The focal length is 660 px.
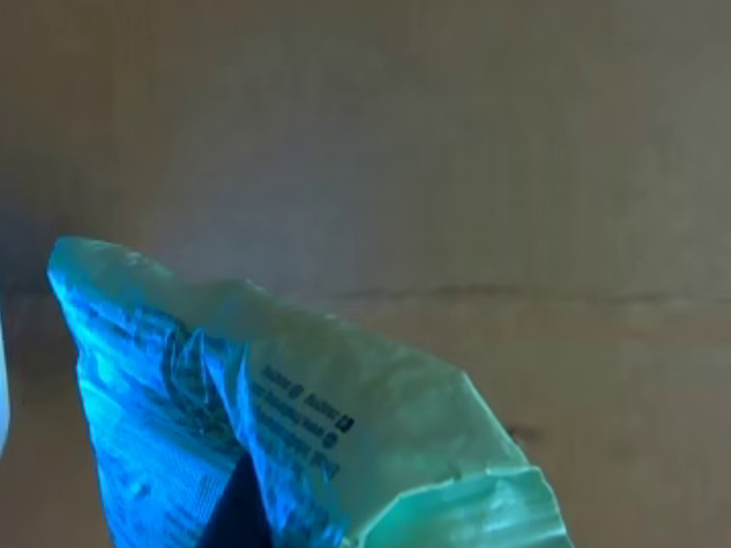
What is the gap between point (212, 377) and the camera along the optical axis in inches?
3.67

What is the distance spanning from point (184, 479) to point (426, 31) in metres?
0.137

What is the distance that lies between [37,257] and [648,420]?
0.646ft

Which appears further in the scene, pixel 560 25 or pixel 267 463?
pixel 560 25

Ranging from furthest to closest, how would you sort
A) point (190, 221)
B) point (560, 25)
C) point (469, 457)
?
point (190, 221)
point (560, 25)
point (469, 457)

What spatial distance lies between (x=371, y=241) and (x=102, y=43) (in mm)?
103

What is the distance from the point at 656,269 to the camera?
190 millimetres

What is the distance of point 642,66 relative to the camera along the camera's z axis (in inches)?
7.09

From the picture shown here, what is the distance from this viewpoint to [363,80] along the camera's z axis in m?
0.190

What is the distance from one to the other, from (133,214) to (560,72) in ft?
0.444

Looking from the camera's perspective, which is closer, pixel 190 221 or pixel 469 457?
pixel 469 457

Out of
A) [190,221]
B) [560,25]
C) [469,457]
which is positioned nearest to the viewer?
[469,457]

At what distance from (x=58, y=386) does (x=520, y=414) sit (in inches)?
5.94

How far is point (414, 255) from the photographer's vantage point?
19.8cm

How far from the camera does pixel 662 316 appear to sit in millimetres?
192

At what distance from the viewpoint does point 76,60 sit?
0.199m

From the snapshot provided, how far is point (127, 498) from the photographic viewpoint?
123mm

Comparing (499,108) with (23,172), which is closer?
(499,108)

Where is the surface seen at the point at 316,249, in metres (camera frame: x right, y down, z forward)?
(-0.015, -0.008, 0.201)

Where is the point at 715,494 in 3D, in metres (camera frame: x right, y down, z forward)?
(0.104, 0.065, 0.200)

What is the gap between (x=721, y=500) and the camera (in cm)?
20.1

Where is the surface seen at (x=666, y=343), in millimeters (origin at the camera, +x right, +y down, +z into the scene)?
(87, 20, 193)

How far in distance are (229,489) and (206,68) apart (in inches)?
5.82
